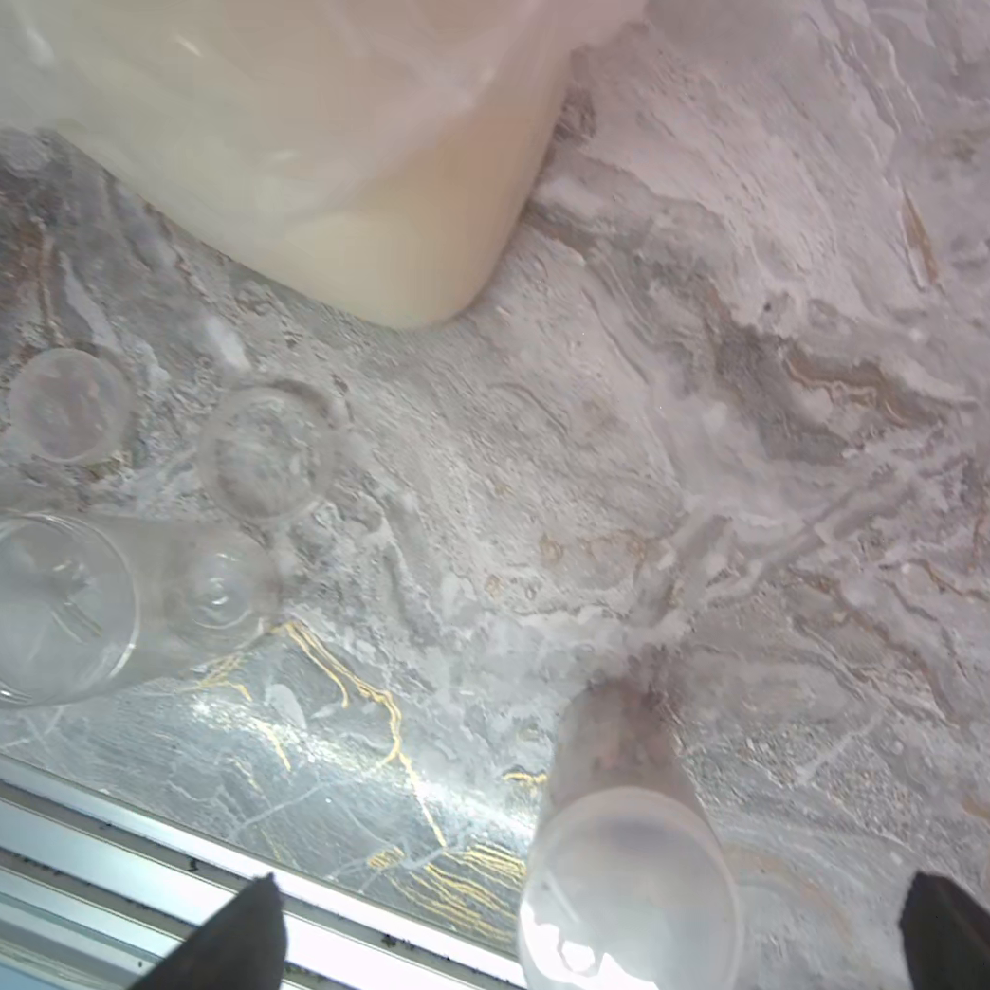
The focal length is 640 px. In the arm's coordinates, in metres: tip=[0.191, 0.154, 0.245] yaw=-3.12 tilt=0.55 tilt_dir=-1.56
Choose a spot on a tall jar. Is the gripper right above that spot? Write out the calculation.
Tall jar: at (623, 885)
Where the gripper would land: (590, 795)
Error right in the image ≈ 0.008 m
Error up in the image ≈ -0.017 m
Image right, in the arm's axes = (cos(yaw), sin(yaw)) = (cos(-3.12), sin(-3.12)) = (-1.000, -0.022)
Image up, in the arm's axes = (-sin(yaw), cos(yaw)) = (0.022, -1.000)
Move = error right * image right + error up * image up = 0.008 * (-1.000, -0.022) + (-0.017) * (0.022, -1.000) = (-0.008, 0.017) m
Goal = tip + move = (0.191, 0.154) + (-0.008, 0.017) = (0.183, 0.171) m
Length of the move = sqrt((-0.008)^2 + 0.017^2) = 0.019 m
Lined up (within 0.02 m)? 0.019 < 0.02, so yes
